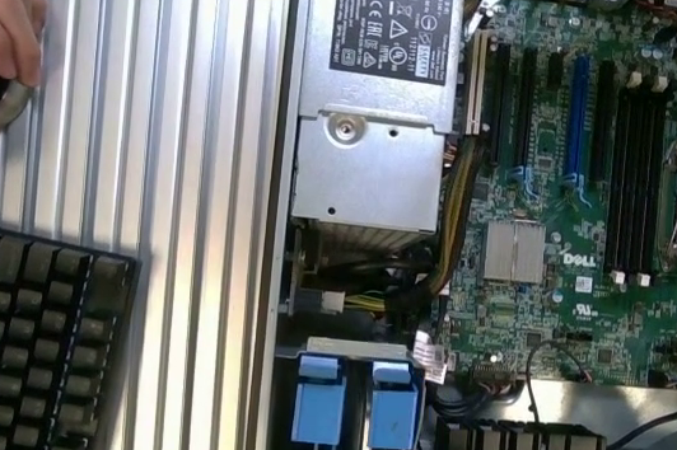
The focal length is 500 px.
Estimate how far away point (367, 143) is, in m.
0.212
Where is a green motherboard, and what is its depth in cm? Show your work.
Position in the image: (658, 333)
Endpoints: (615, 384), (643, 9)
Apparent span = sqrt((643 - 615)**2 + (384 - 9)**2) = 376 px
Physical span ~ 28.7 cm
Depth = focal length * physical span / apparent span = 500 * 28.7 / 376 = 38.2 cm
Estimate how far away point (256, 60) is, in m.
0.371
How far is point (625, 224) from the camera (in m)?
0.373
